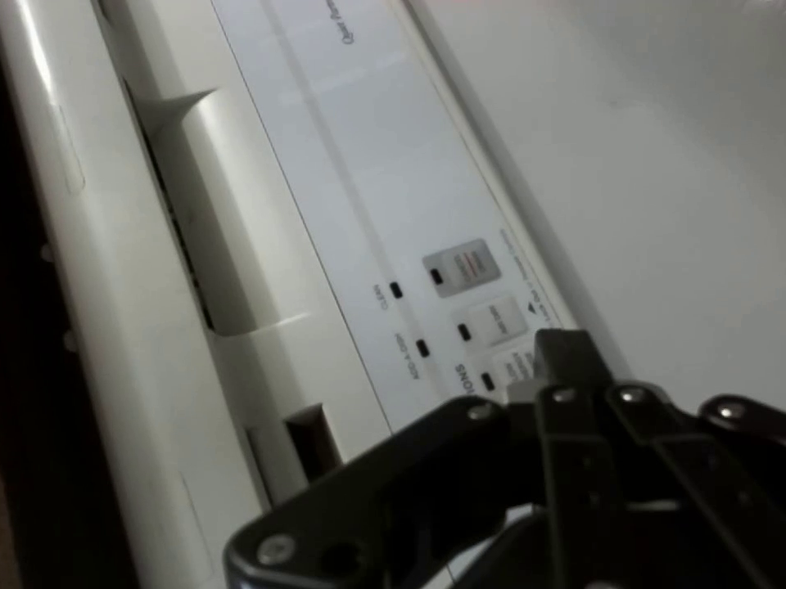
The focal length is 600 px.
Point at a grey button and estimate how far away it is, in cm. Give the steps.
Location: (461, 267)
Opposite edges: (432, 279), (494, 256)
Size in pixels = sqrt((494 - 432)^2 + (279 - 256)^2) = 66 px
True size: about 2.4 cm
Distance = focal length * true size / size in pixels = 600 * 2.4 / 66 = 21.8 cm
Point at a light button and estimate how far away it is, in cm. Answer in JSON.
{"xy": [512, 364], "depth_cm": 19.9}
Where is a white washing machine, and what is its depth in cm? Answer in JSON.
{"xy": [715, 205], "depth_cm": 28.6}
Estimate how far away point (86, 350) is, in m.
0.161
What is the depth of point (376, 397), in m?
0.185
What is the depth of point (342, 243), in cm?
20.5
